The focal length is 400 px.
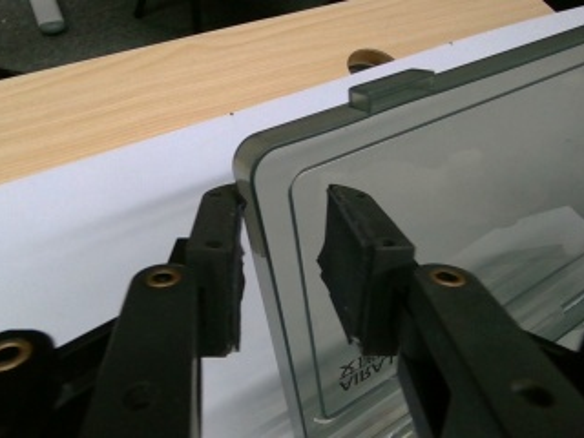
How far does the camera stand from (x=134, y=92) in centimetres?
27.8

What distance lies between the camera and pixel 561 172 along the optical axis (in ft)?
0.58

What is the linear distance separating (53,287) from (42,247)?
0.02 m

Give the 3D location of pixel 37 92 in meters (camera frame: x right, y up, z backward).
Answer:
(-0.178, 0.089, -0.261)

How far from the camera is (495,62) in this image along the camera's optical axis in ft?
0.40

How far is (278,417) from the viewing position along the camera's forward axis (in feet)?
0.62

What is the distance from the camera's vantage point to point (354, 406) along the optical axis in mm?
155

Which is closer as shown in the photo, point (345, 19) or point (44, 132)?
point (44, 132)

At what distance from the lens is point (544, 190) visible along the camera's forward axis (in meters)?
0.18

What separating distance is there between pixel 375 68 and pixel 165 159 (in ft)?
0.59

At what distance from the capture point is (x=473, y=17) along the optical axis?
407 millimetres

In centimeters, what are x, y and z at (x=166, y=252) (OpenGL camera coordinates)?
(-6.8, -1.8, -21.1)

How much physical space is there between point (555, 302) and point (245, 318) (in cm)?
15.5

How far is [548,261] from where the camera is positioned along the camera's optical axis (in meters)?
0.21

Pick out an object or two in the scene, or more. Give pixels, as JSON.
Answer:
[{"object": "lid", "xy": [457, 192]}]

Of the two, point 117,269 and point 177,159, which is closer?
point 117,269

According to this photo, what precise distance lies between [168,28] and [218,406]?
48.58 inches

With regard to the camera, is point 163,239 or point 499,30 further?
point 499,30
